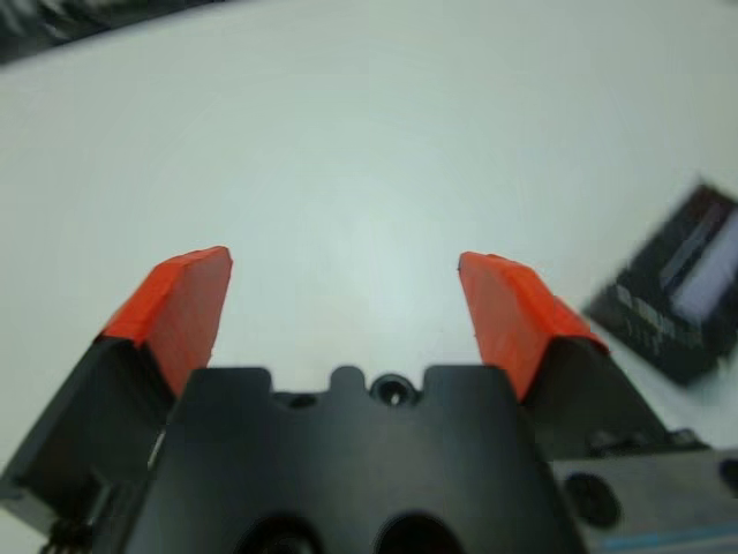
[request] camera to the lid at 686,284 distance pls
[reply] 16.9 cm
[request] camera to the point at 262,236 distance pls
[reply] 22.1 cm
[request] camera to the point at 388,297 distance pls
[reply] 19.5 cm
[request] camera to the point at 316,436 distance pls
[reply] 5.0 cm
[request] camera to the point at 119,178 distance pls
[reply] 25.3 cm
